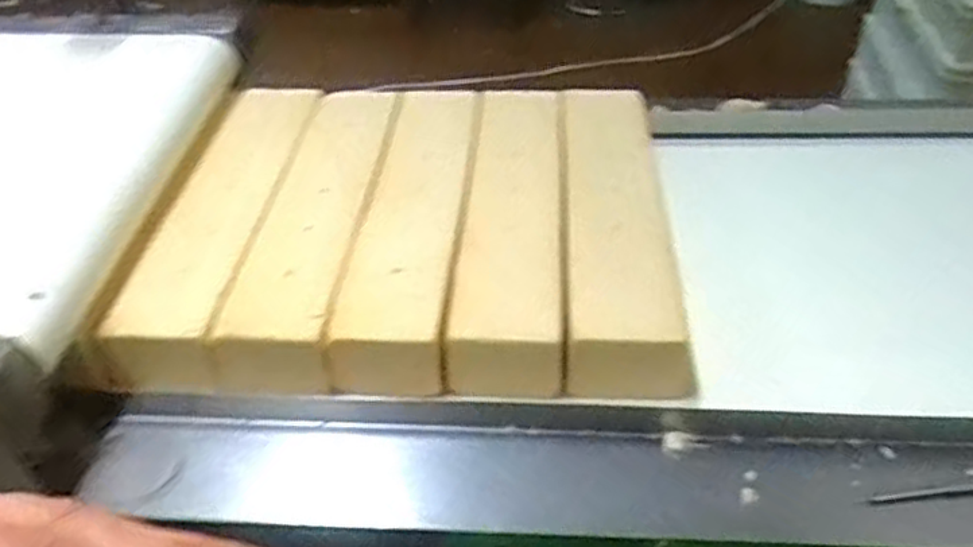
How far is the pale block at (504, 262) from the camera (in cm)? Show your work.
Edges: (505, 92), (504, 396)
Physical span ≈ 25.2 cm
Span in pixels = sqrt((505 - 504)^2 + (396 - 92)^2) = 304 px
Focal length ≈ 840 px
Distance = focal length * physical span / span in pixels = 840 * 25.2 / 304 = 69.6 cm
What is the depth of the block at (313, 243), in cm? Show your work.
Edges: (330, 94), (261, 391)
Physical span ≈ 25.5 cm
Span in pixels = sqrt((330 - 261)^2 + (391 - 94)^2) = 305 px
Distance = focal length * physical span / span in pixels = 840 * 25.5 / 305 = 70.2 cm
